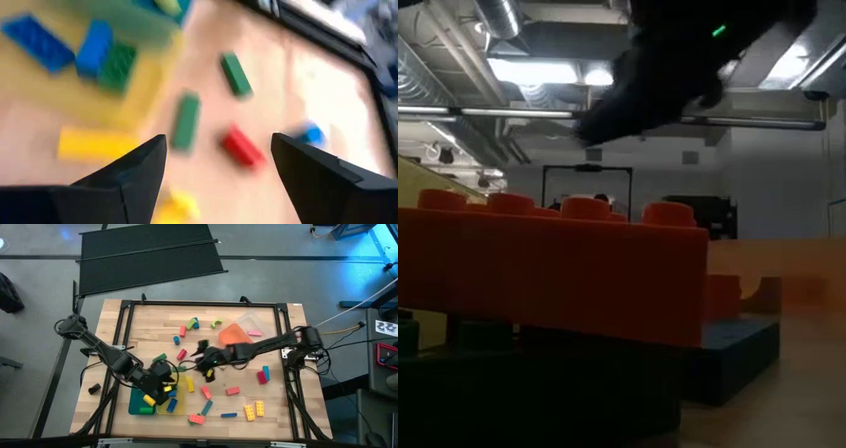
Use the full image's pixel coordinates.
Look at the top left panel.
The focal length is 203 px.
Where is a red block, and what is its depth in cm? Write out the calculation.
Location: (242, 148)
Edges: (227, 134), (257, 165)
Apparent size = sqrt((257 - 227)^2 + (165 - 134)^2) = 43 px
Actual size ≈ 5.3 cm
Depth = focal length * actual size / apparent size = 203 * 5.3 / 43 = 25.0 cm
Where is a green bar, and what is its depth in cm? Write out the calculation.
Location: (185, 121)
Edges: (175, 120), (197, 124)
Apparent size = sqrt((197 - 175)^2 + (124 - 120)^2) = 22 px
Actual size ≈ 2.7 cm
Depth = focal length * actual size / apparent size = 203 * 2.7 / 22 = 24.9 cm
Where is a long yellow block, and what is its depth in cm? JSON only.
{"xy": [93, 144], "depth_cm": 20.1}
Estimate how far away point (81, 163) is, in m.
0.202
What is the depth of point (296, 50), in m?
0.434
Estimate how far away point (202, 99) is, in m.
0.290
